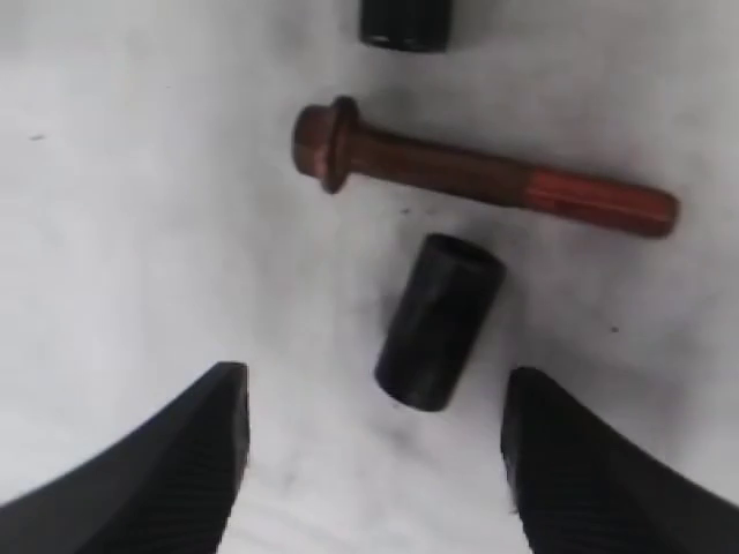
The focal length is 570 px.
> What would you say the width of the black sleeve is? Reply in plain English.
The black sleeve has a width of 1.7 centimeters.
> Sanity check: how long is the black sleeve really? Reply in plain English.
Taking its longest dimension, the black sleeve measures about 3.6 centimeters.
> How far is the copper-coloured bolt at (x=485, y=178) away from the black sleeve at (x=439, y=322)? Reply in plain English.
As the crow flies, the copper-coloured bolt to the black sleeve is 2.9 centimeters.
